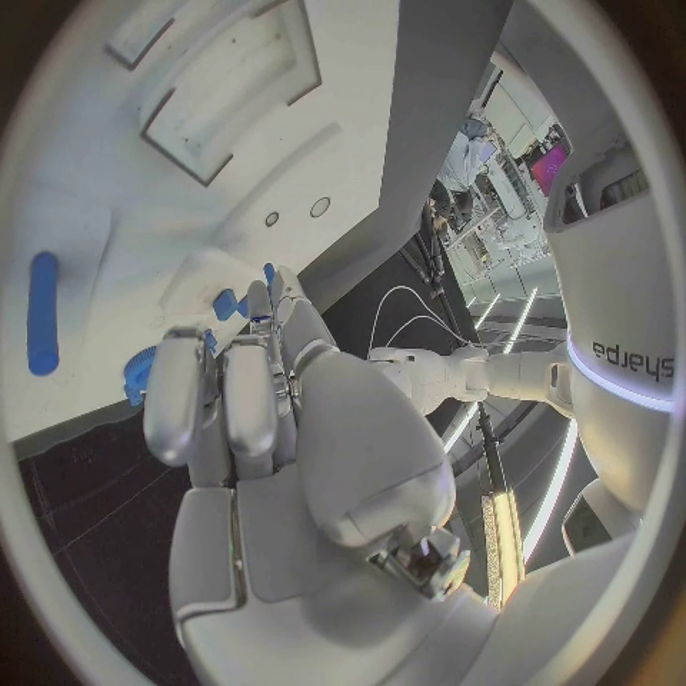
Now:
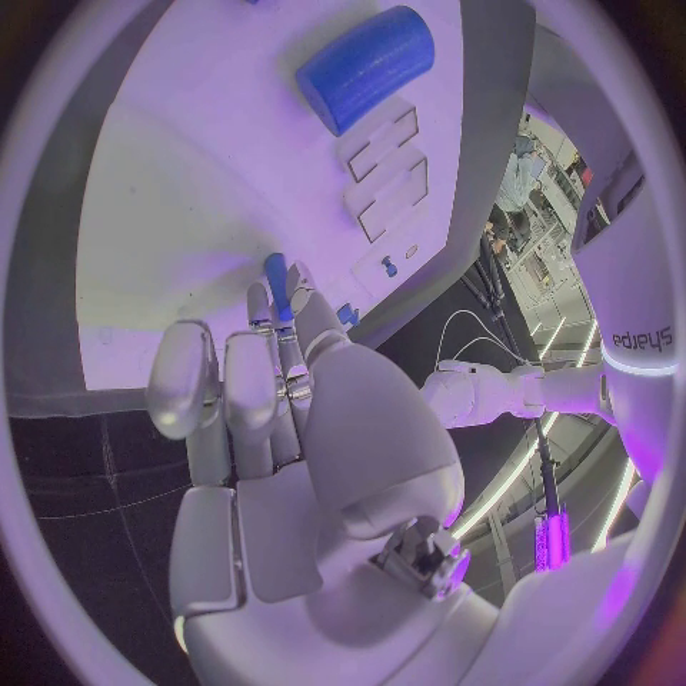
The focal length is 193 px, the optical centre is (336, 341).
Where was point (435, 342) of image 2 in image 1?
[369, 320]
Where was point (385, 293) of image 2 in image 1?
[294, 271]
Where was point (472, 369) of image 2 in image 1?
[410, 357]
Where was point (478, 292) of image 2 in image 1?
[417, 266]
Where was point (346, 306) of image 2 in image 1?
[228, 296]
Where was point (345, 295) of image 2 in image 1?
[221, 281]
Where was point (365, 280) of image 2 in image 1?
[250, 257]
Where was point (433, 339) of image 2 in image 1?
[368, 316]
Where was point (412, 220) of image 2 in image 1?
[315, 159]
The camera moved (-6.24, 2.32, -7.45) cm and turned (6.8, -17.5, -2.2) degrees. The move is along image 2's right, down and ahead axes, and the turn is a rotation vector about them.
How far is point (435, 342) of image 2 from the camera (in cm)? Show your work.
Same point in image 1: (369, 320)
Lens distortion: too large to triangulate
Depth by eye ≈ 72.4 cm
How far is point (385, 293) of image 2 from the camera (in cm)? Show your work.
Same point in image 1: (294, 271)
Lens distortion: too large to triangulate
Depth by eye ≈ 33.8 cm
